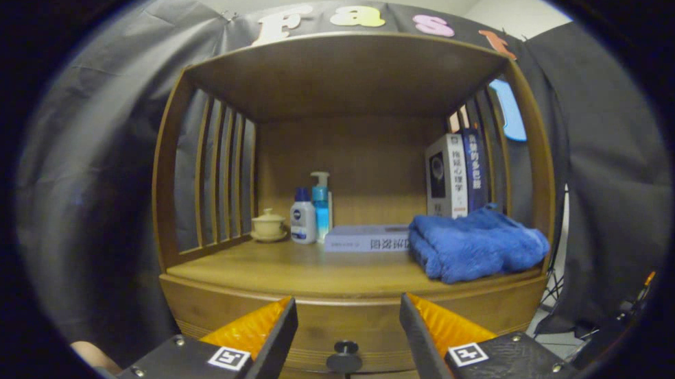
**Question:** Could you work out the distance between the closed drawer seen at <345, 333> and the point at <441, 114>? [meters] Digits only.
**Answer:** 0.591

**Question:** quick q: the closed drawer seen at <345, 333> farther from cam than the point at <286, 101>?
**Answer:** no

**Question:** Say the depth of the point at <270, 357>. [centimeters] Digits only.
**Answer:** 7.0

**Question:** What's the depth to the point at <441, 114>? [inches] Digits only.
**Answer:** 20.7

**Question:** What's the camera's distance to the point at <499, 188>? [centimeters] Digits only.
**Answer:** 31.3

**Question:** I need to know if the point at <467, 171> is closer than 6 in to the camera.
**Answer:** no

